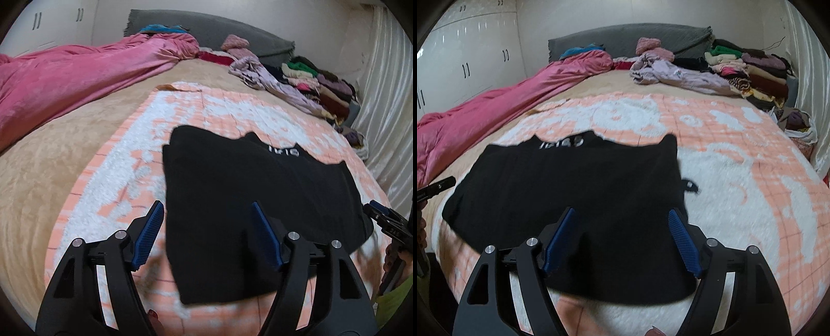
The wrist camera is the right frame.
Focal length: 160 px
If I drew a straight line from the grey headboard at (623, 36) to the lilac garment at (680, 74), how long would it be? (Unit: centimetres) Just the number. 127.3
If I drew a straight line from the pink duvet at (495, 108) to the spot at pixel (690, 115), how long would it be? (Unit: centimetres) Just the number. 79.0
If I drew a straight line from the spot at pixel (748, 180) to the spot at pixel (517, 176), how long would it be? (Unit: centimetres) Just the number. 36.4
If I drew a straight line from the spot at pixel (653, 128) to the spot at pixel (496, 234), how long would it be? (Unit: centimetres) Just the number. 34.1
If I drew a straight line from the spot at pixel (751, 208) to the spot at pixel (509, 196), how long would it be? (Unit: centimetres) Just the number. 33.2
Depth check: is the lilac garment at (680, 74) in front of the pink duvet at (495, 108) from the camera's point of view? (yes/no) No.
